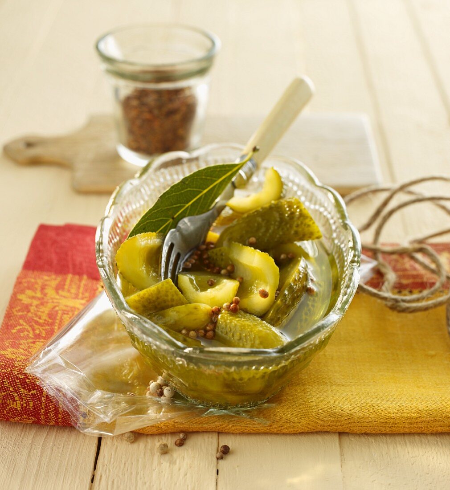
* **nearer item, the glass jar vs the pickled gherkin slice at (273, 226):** pickled gherkin slice
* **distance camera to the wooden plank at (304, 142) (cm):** 78
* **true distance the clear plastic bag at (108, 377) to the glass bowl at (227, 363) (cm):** 9
